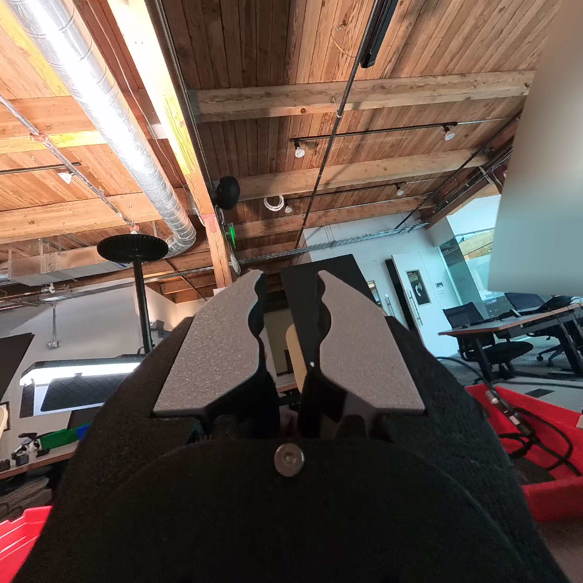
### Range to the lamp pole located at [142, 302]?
Around 157.6 cm.

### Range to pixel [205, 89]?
Around 225.7 cm.

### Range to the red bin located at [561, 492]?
Around 31.4 cm.

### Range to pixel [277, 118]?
Around 273.4 cm.

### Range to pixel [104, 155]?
Around 262.1 cm.

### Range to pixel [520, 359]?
Around 361.5 cm.

